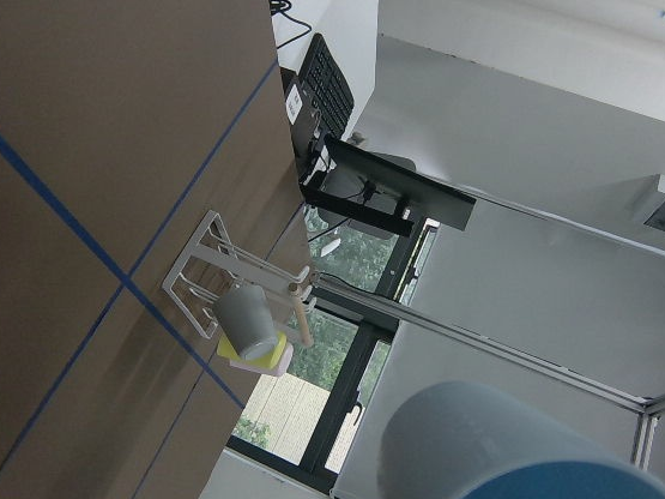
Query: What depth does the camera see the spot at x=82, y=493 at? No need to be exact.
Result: Depth: 0.76 metres.
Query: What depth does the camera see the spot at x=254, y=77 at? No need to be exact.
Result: Depth: 0.79 metres.
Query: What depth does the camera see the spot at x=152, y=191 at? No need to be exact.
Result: Depth: 0.66 metres.
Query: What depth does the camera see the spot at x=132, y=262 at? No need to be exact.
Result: Depth: 0.67 metres.
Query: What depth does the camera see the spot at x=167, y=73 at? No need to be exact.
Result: Depth: 0.60 metres.
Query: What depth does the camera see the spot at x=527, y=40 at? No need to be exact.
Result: Depth: 2.32 metres.
